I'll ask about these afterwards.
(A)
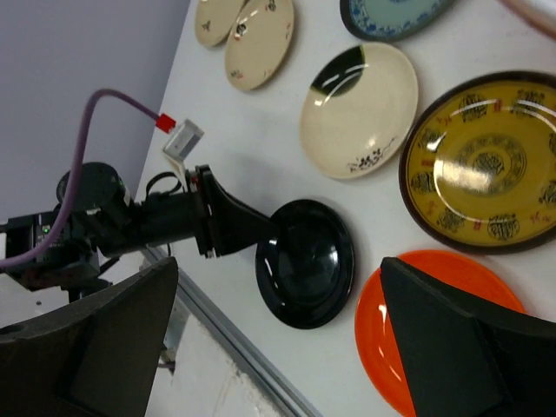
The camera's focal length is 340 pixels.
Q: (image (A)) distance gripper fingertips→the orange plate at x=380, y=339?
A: 22.6 centimetres.
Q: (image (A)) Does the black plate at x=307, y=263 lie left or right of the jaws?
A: Right.
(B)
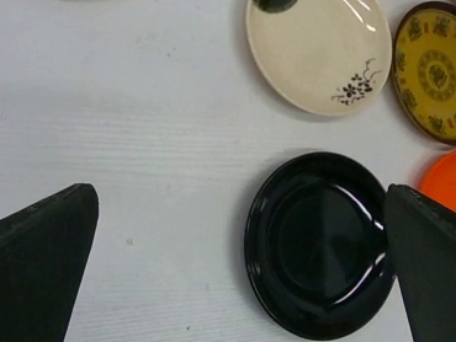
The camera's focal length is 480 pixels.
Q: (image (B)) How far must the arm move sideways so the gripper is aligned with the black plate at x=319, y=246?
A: 5.6 centimetres right.
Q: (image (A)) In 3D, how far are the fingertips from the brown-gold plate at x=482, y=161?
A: 23.0 centimetres.
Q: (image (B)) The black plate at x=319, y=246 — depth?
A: 39.5 centimetres.
